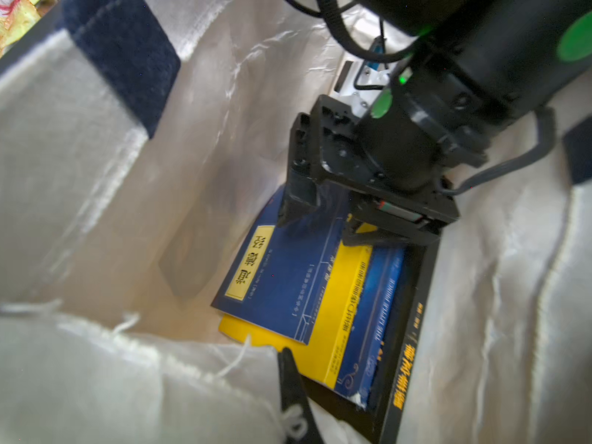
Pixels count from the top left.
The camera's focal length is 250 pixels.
Is the surface at (241, 76) nearer than 4 inches to the camera or not? Return a boolean.
False

Guess how far the surface at (381, 193) is from the lens. In inches, please.
5.8

Tell me how far it is between the surface at (308, 357) and the surface at (381, 193). In inches, please.
5.1

Camera distance of the surface at (103, 46)? In inches, please.
2.2

From where this photo was taken, how far away is the surface at (326, 325)? In inches, please.
8.0

Of the surface at (244, 312) and the surface at (357, 381), is the latter farther from the camera? Return a boolean.
False

What's the range from the camera to the surface at (308, 357)? In inches, please.
7.7

The surface at (326, 325) is how far from the surface at (244, 312)? In inches, please.
3.4

